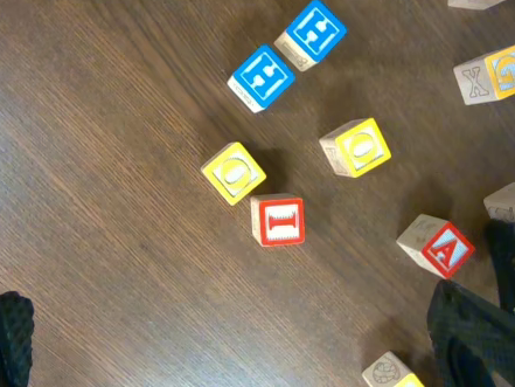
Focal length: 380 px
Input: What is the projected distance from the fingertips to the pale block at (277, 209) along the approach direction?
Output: 14 cm
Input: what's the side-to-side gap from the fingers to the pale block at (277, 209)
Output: Right: 4 cm
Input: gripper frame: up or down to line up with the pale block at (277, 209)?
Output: Down
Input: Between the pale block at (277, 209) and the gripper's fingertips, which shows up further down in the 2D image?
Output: The gripper's fingertips
